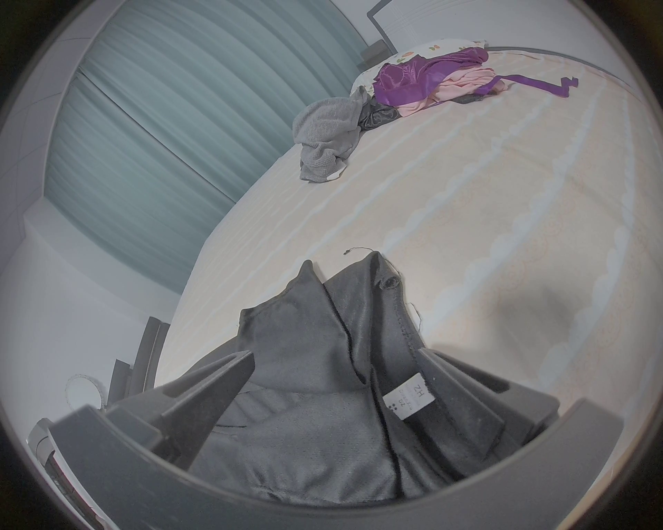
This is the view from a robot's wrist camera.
Input: If I'm looking through this camera, how far away is the surface at (435, 346) in inches? Return JSON.
Output: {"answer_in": 3.9}
Input: In this picture, how far from the camera is the surface at (268, 139) in inches? Return JSON.
Output: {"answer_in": 46.4}
Input: Estimate the distance from the camera to the surface at (386, 216). Measure in inches. Return JSON.
Output: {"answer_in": 7.2}
Input: camera to the surface at (372, 300) distance pls
Measure in inches. Return JSON.
Output: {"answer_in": 5.2}
Input: The surface at (448, 180) is less than 4 inches from camera, true? Return JSON.
Output: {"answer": false}
Input: is the surface at (357, 352) further away than 10 inches from cam
Return JSON.
Output: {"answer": false}
